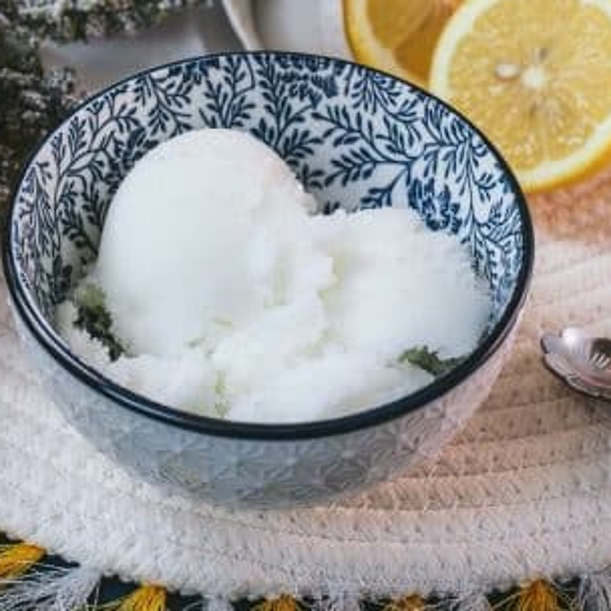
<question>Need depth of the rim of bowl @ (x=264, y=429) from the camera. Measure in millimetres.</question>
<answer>485 millimetres, roughly.</answer>
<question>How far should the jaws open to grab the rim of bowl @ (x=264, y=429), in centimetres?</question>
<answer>It measures about 11.9 centimetres.</answer>
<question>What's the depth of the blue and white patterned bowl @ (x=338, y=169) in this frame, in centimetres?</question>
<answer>The camera is 59.4 centimetres from the blue and white patterned bowl @ (x=338, y=169).</answer>
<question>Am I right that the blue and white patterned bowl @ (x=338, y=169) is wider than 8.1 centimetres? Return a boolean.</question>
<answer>true</answer>
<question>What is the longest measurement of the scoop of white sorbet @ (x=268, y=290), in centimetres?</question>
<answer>Somewhere around 9.9 centimetres.</answer>
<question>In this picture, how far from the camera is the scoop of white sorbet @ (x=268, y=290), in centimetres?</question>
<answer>Looks like 53.8 centimetres.</answer>
